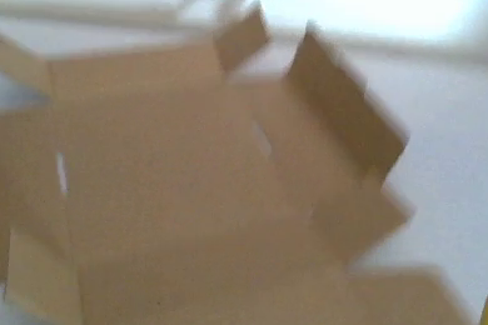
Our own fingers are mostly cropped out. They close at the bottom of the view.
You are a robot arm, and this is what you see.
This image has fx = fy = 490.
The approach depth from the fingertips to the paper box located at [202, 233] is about 0.179 m.
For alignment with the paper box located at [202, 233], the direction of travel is left.
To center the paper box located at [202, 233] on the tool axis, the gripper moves 0.018 m left and 0.117 m down.
